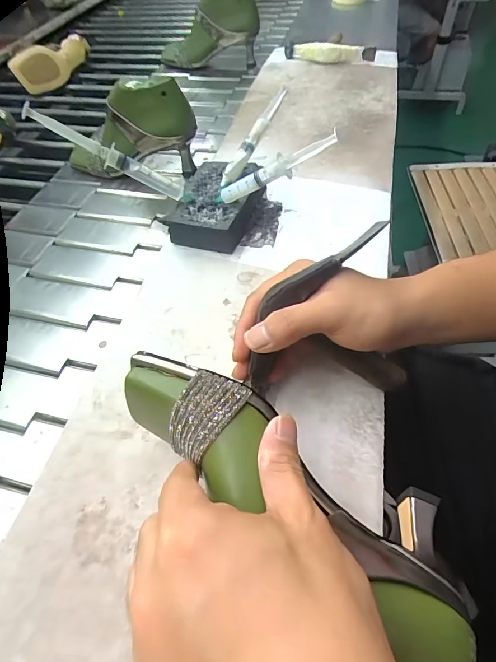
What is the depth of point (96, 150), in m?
0.374
